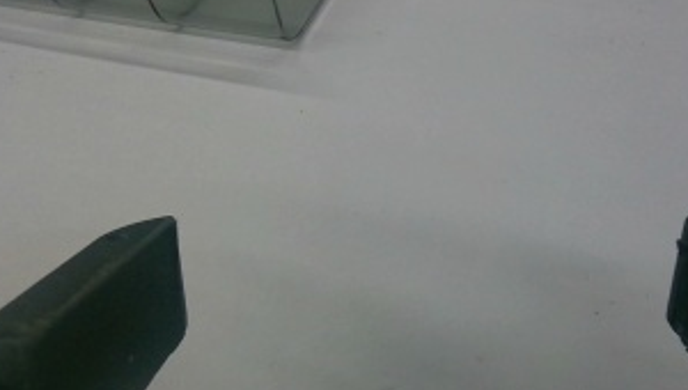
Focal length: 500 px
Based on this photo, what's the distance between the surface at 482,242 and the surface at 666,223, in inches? 2.3 inches
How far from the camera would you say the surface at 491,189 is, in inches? 6.4 inches
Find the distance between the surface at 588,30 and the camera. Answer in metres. 0.202 metres
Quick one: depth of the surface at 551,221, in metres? 0.154 metres
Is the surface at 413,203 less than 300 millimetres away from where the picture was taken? Yes
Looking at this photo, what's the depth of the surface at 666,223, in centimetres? 14.8 centimetres
